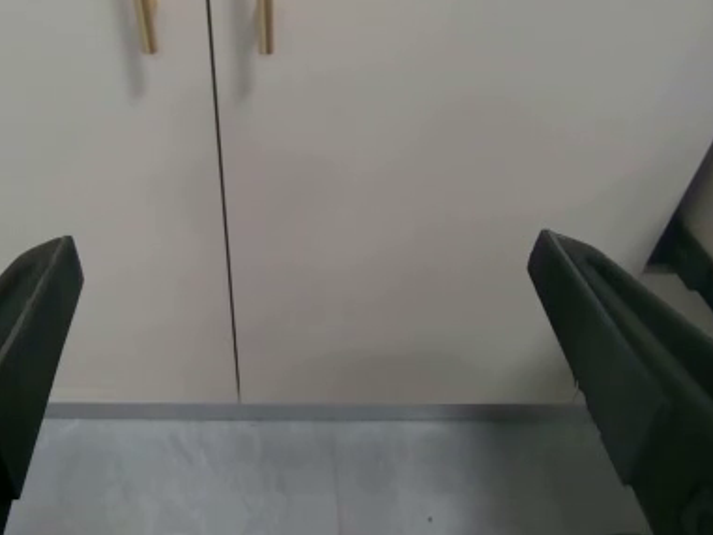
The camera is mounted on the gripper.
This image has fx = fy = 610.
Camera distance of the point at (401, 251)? Roughly 573mm.
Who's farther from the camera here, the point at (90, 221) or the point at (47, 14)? The point at (90, 221).
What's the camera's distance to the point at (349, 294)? Roughly 604mm.
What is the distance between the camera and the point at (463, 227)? Roughly 562mm.
